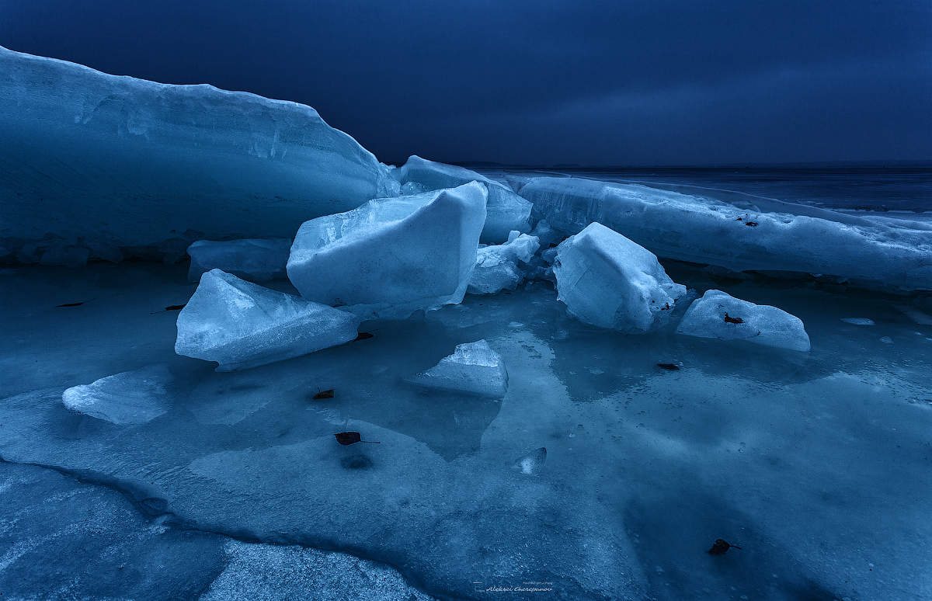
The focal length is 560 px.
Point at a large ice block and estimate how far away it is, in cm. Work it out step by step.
Position in the image: (392, 252)
Edge pixels: (288, 276), (480, 230)
Size in the image = √((480 - 288)² + (276 - 230)²) = 197 px
True size ≈ 62.0 cm
Distance = focal length · true size / size in the image = 560 · 62.0 / 197 = 176.2 cm
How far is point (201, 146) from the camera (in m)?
2.277
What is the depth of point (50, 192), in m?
2.320
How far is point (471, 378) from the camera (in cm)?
147.1
